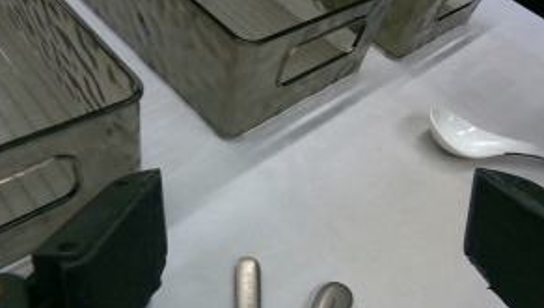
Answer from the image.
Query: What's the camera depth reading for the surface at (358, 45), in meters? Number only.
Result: 0.299
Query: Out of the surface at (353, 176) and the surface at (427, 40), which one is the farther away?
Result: surface at (427, 40)
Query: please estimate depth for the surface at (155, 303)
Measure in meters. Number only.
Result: 0.190
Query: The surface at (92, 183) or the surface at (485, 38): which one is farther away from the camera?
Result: surface at (485, 38)
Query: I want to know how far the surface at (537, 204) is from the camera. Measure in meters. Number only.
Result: 0.076
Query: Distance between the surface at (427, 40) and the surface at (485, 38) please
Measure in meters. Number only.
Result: 0.098
